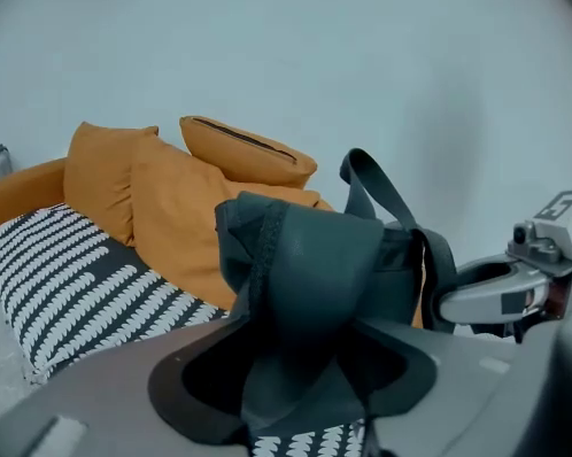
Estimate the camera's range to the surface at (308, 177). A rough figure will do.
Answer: 39 cm
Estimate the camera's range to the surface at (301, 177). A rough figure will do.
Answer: 39 cm
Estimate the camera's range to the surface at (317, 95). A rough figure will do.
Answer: 41 cm
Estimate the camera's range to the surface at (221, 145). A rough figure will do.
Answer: 39 cm
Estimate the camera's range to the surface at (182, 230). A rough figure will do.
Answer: 38 cm
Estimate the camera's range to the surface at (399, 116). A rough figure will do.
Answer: 39 cm
